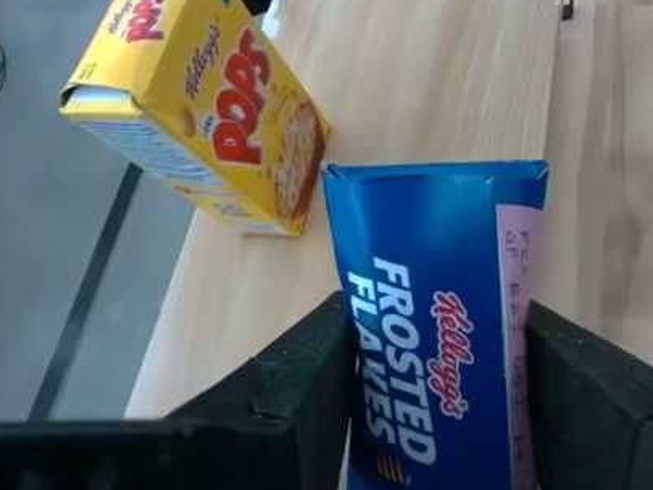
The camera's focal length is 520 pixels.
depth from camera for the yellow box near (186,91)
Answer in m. It's roughly 0.196 m from the lens.
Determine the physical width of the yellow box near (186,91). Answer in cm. It's about 7.6 cm across.
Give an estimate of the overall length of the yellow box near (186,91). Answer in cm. I make the yellow box near (186,91) about 12.4 cm.
